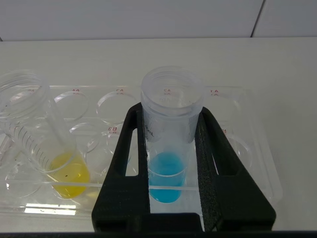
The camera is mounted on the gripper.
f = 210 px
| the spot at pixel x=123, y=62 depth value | 30.9 centimetres |
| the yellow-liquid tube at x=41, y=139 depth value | 12.8 centimetres |
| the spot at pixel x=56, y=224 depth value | 18.1 centimetres |
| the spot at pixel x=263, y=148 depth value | 22.3 centimetres |
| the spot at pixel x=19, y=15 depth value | 30.9 centimetres |
